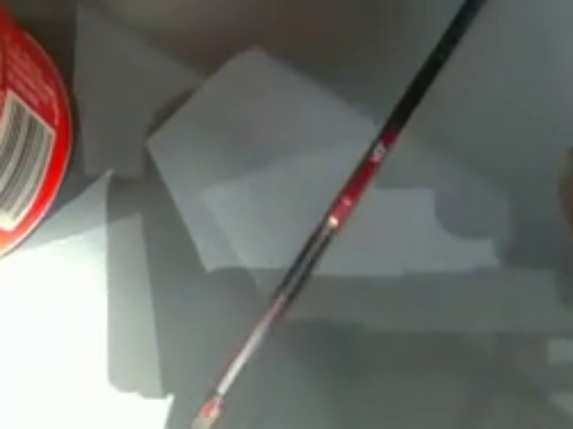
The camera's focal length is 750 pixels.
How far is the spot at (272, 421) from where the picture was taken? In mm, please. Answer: Around 181 millimeters.
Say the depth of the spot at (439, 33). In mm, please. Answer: The spot at (439, 33) sits about 201 millimeters away.
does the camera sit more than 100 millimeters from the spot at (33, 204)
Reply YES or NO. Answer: YES.
